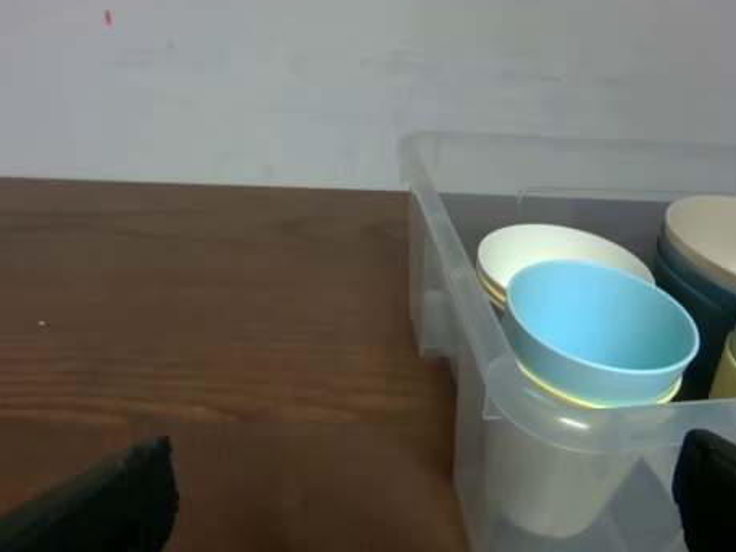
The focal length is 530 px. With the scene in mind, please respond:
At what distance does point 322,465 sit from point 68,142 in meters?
0.475

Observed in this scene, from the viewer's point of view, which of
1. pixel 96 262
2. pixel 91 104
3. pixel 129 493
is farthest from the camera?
pixel 91 104

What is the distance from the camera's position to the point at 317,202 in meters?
0.586

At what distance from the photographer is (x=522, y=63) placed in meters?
0.531

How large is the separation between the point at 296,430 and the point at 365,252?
0.716 feet

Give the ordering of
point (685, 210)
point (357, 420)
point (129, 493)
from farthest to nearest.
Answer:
point (685, 210)
point (357, 420)
point (129, 493)

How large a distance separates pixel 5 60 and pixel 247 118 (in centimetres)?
23.0

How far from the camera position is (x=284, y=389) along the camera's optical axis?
342 millimetres

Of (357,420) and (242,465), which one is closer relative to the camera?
(242,465)

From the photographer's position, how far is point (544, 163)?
0.392 metres

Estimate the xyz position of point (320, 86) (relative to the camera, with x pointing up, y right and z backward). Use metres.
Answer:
(0.195, -0.048, -0.546)

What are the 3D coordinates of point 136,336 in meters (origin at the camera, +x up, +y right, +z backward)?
(-0.042, -0.161, -0.381)

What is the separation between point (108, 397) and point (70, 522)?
0.942 feet

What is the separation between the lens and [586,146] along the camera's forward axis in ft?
1.275

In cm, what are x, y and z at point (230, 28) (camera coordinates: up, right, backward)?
(24.0, -13.2, -51.8)

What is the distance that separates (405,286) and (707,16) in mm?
423

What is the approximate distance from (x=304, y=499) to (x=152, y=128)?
445 mm

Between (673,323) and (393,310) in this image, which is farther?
(393,310)

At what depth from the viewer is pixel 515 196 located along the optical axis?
1.324 ft

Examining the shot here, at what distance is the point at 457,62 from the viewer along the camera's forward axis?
0.531m

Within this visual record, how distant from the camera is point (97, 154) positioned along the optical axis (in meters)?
0.585

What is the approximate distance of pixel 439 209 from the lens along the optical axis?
0.866ft

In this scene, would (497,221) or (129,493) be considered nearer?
(129,493)
